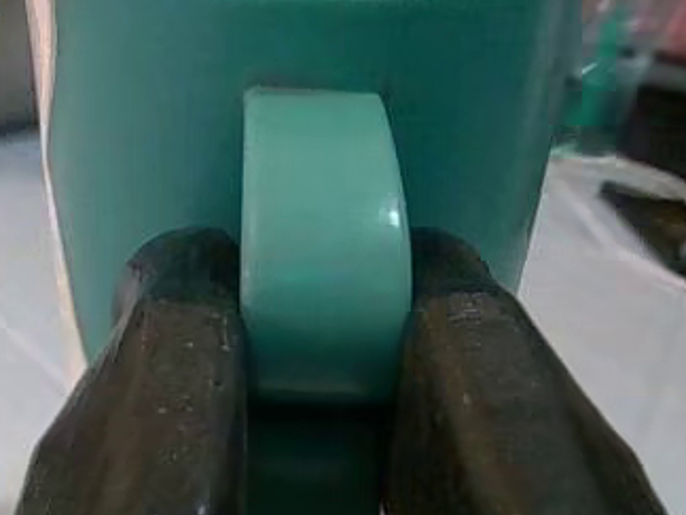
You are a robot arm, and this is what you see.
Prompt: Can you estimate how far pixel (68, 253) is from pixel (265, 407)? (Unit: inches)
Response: 2.5 inches.

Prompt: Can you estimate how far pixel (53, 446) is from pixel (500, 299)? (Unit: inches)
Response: 1.5 inches.

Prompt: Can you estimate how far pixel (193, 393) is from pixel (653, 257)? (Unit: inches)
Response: 19.2 inches.

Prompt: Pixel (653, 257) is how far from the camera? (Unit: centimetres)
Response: 51.5 centimetres.

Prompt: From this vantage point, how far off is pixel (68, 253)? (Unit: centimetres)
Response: 12.9 centimetres.

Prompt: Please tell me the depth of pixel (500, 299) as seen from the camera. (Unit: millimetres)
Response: 77 millimetres.

